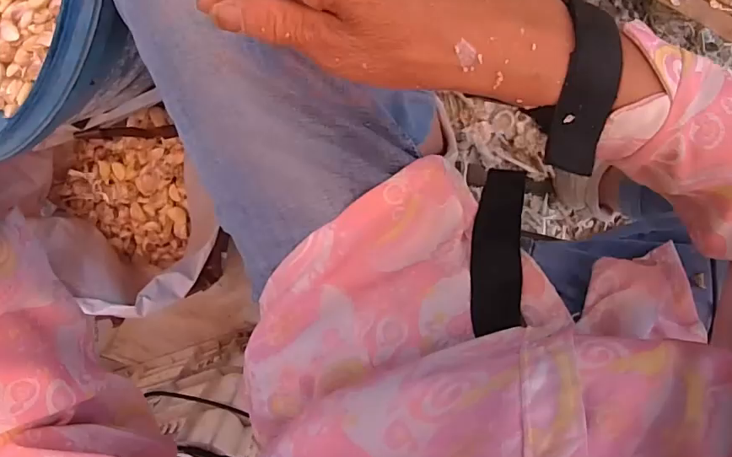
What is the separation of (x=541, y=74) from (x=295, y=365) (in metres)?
0.224

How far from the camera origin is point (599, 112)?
0.183 meters

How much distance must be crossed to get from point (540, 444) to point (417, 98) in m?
0.369

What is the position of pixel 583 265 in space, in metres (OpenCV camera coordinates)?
(0.154, 0.027, 0.340)

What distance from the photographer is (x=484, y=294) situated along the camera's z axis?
0.301 meters

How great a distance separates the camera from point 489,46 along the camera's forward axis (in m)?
0.177

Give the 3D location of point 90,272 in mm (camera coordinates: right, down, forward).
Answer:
(-326, 57, 556)

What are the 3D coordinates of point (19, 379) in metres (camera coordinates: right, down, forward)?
(-0.165, 0.078, 0.205)

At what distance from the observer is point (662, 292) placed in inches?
11.29

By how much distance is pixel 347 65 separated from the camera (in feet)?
0.615

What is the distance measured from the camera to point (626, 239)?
1.176 feet

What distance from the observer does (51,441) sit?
0.214 meters

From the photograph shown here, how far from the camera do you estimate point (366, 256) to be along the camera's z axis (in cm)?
33.3

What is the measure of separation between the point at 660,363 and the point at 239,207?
0.273m

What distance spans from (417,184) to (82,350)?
0.773ft

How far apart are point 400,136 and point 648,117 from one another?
19.7 cm

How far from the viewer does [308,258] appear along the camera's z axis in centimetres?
33.7
